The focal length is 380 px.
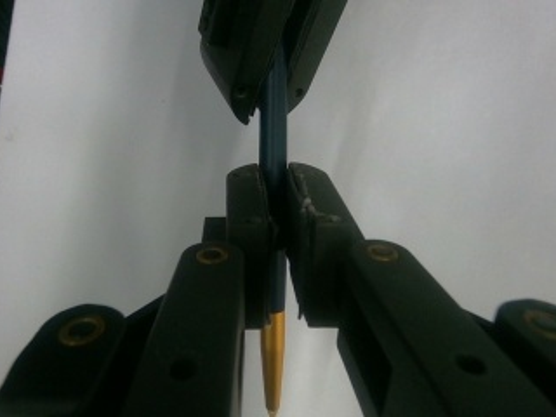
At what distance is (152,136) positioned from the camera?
154mm

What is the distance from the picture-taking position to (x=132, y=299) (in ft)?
0.52

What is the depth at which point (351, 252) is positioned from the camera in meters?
0.07

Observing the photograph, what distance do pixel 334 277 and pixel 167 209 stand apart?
99 mm

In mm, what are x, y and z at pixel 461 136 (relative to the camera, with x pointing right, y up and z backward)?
(75, 30, -161)

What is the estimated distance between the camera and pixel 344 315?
0.250 feet

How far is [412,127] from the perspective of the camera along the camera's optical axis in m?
0.16

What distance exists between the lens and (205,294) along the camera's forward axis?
0.06 m

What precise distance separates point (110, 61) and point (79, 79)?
0.01 metres

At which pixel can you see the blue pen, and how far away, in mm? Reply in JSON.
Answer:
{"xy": [275, 131], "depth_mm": 91}

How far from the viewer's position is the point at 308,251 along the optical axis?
0.248ft

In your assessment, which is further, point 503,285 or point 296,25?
point 503,285

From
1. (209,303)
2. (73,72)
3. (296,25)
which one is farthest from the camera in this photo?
(73,72)

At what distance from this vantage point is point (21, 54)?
0.15m

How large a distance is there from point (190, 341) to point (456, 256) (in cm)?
14.2

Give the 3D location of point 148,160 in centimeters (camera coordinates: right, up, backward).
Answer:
(-5.5, 2.0, -15.5)

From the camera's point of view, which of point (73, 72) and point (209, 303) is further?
point (73, 72)

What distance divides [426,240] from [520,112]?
0.06 metres
